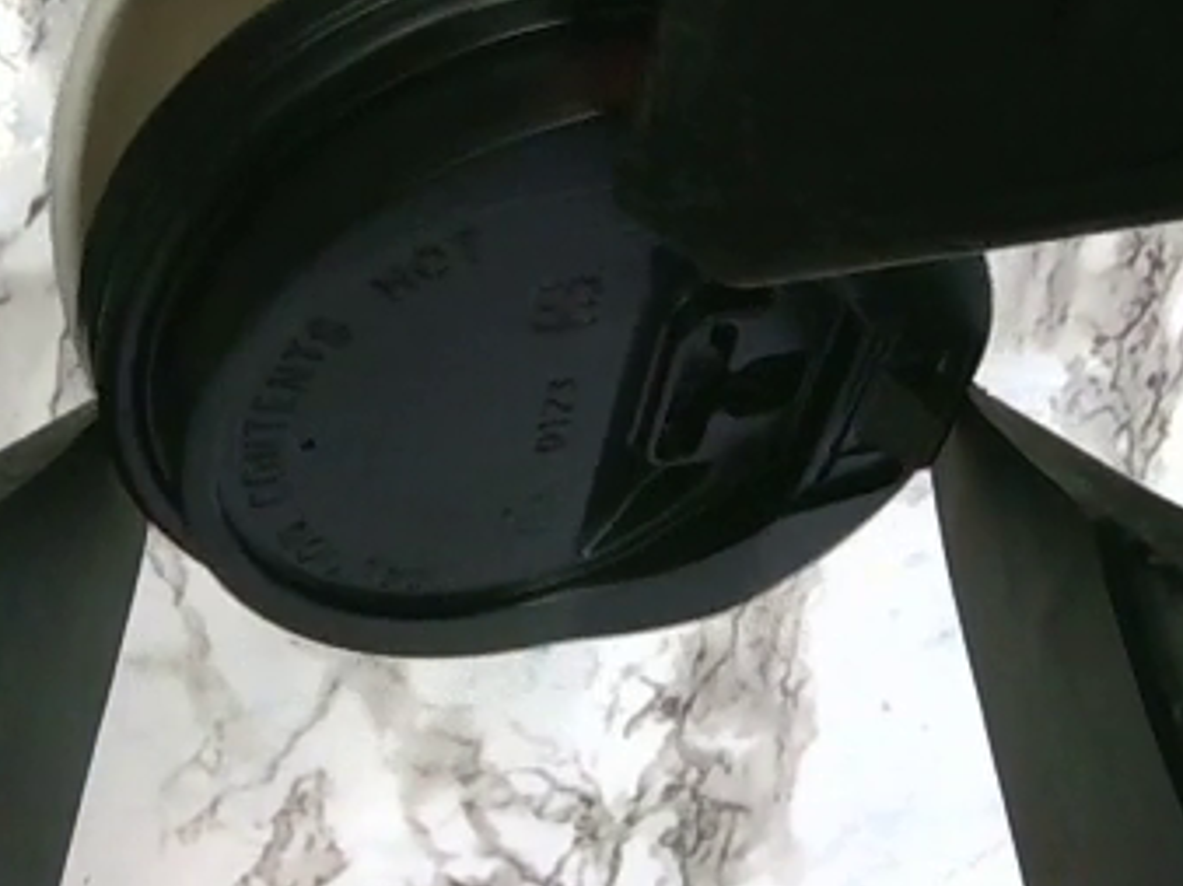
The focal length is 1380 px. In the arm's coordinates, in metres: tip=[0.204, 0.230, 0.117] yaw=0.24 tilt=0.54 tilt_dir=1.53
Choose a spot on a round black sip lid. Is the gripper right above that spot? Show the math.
Round black sip lid: pixel (425, 397)
Spot straight below the gripper: (538, 430)
Offset right in the image ~ -0.013 m
Offset up in the image ~ 0.018 m
Image right, in the arm's axes = (cos(yaw), sin(yaw)) = (cos(0.24), sin(0.24)) = (0.971, 0.238)
Image up, in the arm's axes = (-sin(yaw), cos(yaw)) = (-0.238, 0.971)
Move = offset right * image right + offset up * image up = -0.013 * (0.971, 0.238) + 0.018 * (-0.238, 0.971) = (-0.017, 0.014) m
New position = tip + move = (0.204, 0.230) + (-0.017, 0.014) = (0.187, 0.244) m
Distance to move = sqrt((-0.017)**2 + 0.014**2) = 0.022 m
Lined up (within 0.02 m)? 0.022 >= 0.02, so no
